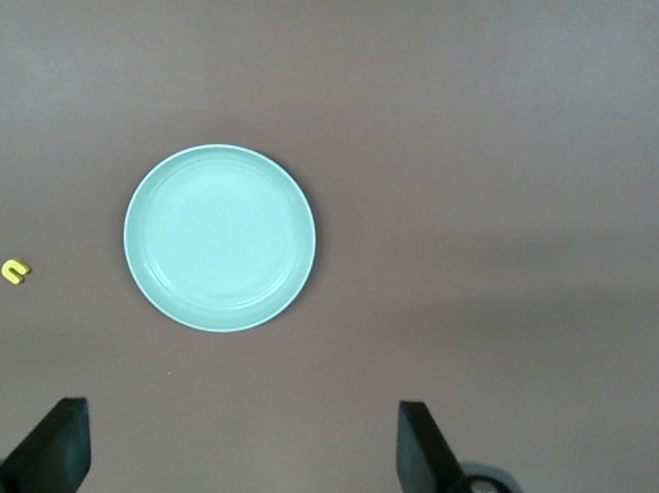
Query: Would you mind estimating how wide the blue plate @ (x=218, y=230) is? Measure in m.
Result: About 0.198 metres
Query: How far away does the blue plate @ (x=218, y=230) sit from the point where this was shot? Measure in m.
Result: About 0.564 metres
